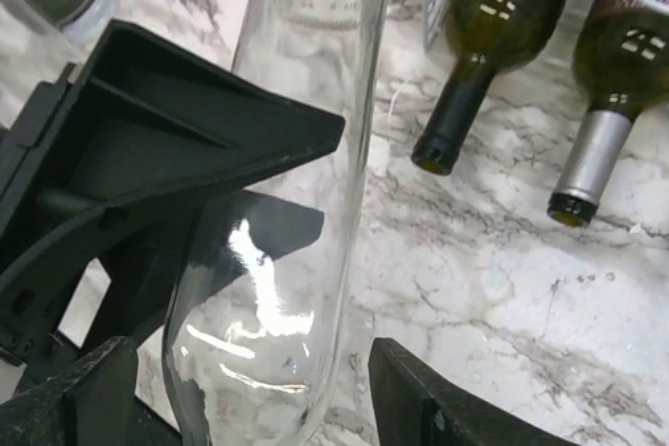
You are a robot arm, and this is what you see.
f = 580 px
### Would the fingertips overshoot the bottle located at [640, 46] if the gripper advanced 590 millimetres?
Yes

### Can you tell me which way the gripper should slide sideways to avoid the bottle?
left

